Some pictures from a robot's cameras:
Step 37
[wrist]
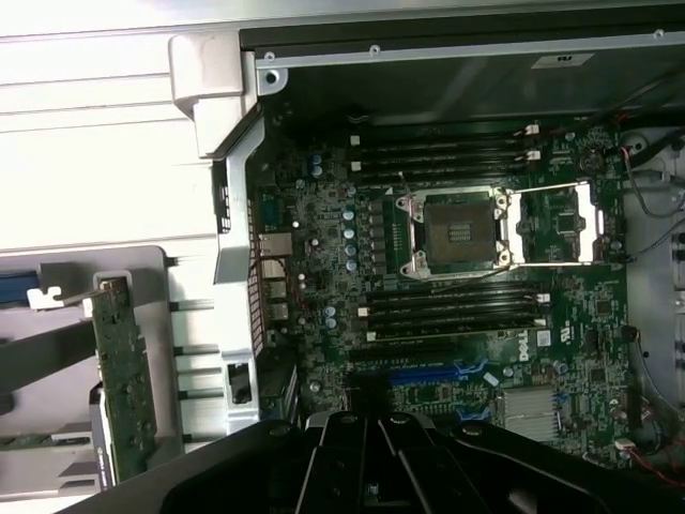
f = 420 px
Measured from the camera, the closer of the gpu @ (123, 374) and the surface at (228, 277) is the surface at (228, 277).
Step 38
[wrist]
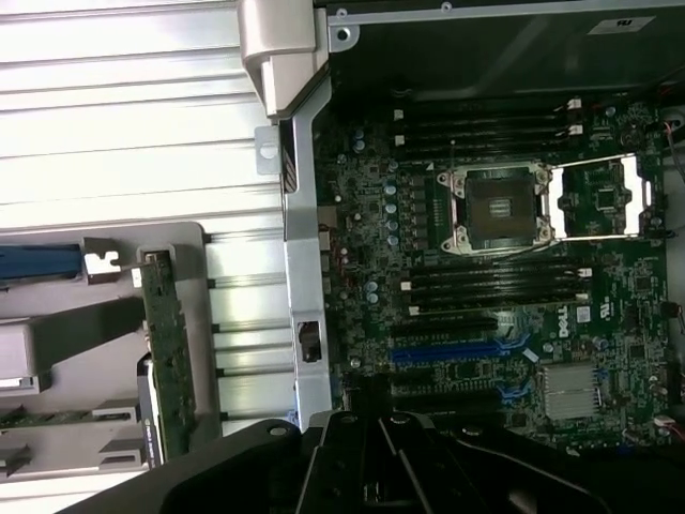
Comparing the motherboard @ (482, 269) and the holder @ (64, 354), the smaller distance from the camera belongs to the holder.
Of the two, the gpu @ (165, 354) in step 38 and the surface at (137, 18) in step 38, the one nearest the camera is the gpu @ (165, 354) in step 38.
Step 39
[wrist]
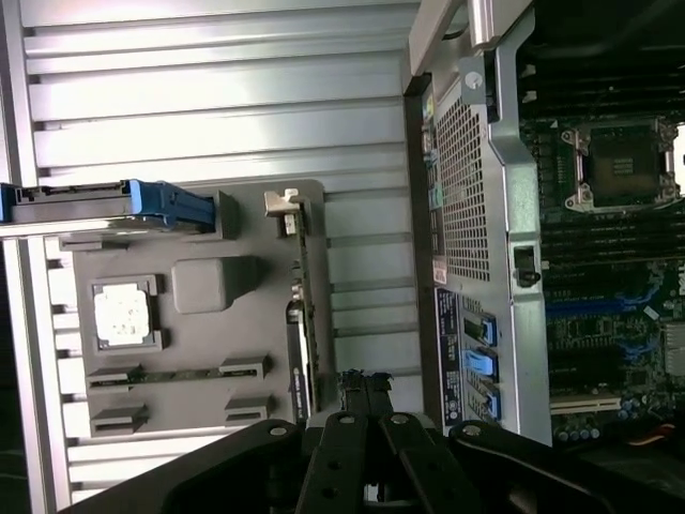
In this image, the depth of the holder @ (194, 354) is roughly 36 cm.
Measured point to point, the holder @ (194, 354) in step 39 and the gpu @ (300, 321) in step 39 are 13 cm apart.
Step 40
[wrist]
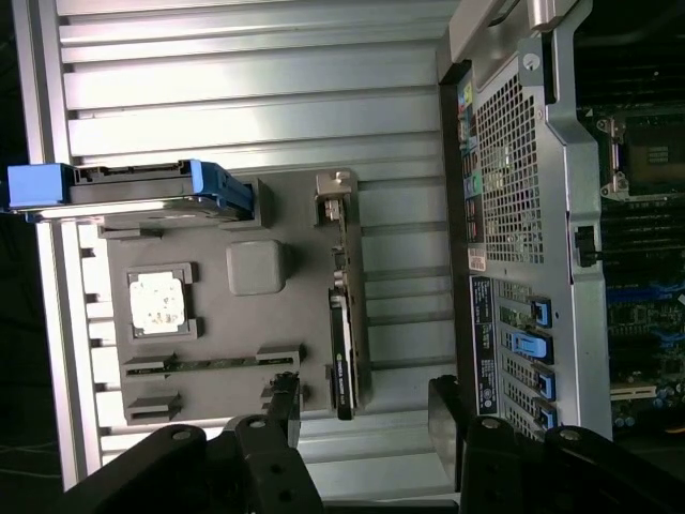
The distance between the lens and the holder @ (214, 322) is 36 cm.
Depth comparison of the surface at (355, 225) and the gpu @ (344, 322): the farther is the surface at (355, 225).
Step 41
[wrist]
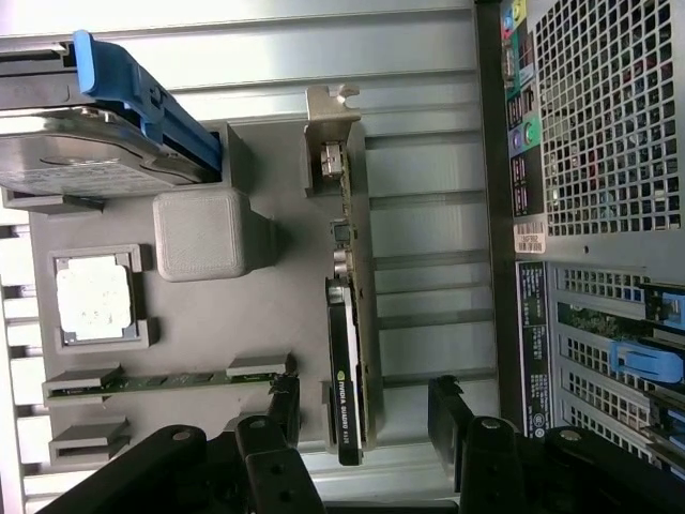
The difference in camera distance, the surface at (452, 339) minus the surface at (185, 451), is 19 cm.
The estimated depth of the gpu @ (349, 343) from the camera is 20 cm.
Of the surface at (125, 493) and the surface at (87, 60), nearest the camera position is the surface at (125, 493).
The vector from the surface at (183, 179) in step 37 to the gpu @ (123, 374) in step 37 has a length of 17 cm.
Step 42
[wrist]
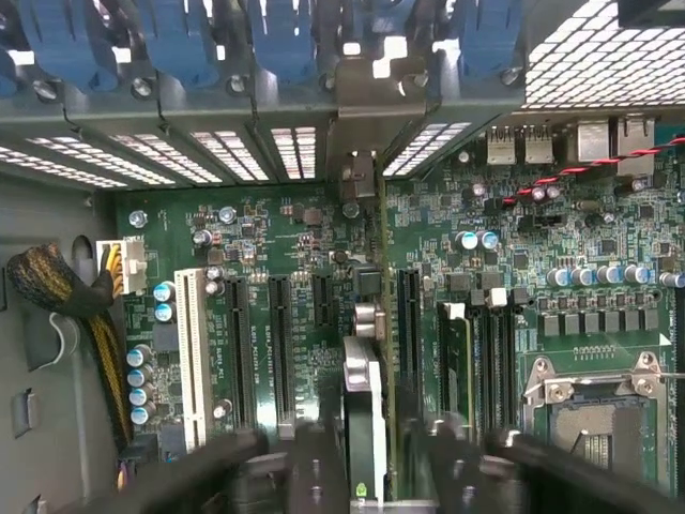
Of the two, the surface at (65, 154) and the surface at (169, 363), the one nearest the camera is the surface at (65, 154).
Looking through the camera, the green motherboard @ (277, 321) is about 20 cm away.
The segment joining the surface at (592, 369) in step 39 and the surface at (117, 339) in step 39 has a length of 40 cm.
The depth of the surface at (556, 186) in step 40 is 21 cm.
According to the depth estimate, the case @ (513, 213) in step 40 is 26 cm from the camera.
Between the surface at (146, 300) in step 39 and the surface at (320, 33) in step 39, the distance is 27 cm.
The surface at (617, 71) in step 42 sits 13 cm from the camera.
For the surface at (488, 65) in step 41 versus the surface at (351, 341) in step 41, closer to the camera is the surface at (351, 341) in step 41.
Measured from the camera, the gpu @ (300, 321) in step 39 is 29 cm away.
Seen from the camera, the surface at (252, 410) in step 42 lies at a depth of 20 cm.
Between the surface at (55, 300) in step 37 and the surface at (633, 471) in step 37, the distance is 46 cm.
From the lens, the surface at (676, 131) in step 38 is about 36 cm away.
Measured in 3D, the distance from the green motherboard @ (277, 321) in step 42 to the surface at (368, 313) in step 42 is 7 cm.
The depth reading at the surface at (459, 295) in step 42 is 20 cm.
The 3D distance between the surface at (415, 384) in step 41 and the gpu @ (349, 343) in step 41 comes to 11 cm.
